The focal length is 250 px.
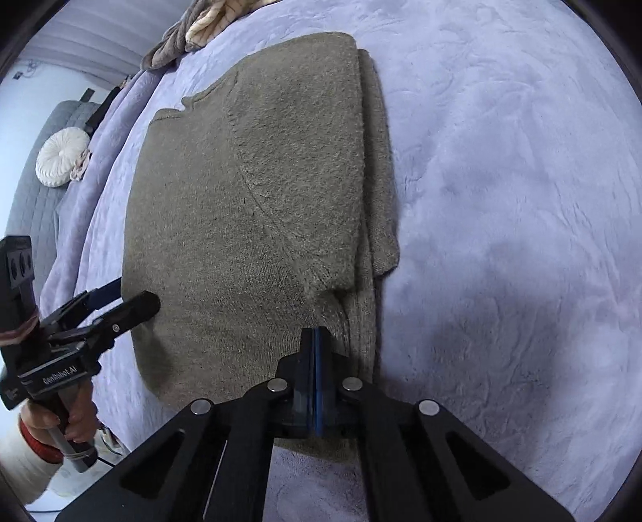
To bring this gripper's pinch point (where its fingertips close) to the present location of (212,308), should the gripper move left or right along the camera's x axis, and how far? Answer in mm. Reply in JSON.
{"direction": "left", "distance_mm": 60}

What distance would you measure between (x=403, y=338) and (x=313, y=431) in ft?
0.186

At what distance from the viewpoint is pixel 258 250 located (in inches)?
4.68

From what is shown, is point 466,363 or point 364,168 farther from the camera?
point 364,168

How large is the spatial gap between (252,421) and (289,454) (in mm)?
80

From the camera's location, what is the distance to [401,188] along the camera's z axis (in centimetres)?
11.0

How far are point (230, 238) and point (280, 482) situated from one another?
15.0 cm

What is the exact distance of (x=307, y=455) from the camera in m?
0.107

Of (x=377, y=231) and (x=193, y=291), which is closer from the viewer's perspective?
(x=377, y=231)

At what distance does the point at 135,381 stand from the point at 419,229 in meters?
0.326

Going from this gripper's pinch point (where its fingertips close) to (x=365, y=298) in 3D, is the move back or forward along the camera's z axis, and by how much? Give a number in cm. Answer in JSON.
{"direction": "back", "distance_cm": 2.5}

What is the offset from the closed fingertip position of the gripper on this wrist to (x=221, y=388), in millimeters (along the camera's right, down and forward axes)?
(-58, 33, 2)

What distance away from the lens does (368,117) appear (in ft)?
0.371

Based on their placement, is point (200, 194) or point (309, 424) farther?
point (200, 194)

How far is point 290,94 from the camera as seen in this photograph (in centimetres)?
11.6

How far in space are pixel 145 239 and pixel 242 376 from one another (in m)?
0.142

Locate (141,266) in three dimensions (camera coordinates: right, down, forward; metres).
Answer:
(-0.145, -0.006, 0.169)

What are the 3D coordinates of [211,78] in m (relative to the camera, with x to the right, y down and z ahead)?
(-0.126, -0.238, 0.210)

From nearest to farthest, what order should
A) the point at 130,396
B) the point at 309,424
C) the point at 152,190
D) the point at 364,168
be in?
the point at 309,424, the point at 364,168, the point at 152,190, the point at 130,396

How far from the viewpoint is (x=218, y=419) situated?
2.54 inches

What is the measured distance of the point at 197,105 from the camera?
18.2 centimetres

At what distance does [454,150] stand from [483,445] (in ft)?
0.401

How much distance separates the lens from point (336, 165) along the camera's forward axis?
10.6 centimetres

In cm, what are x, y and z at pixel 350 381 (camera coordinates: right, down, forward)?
(1.2, 3.8, 7.9)

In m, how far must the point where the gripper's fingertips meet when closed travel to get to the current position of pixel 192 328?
0.080

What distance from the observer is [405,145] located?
0.110m

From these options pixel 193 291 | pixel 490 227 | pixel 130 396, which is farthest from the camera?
pixel 130 396
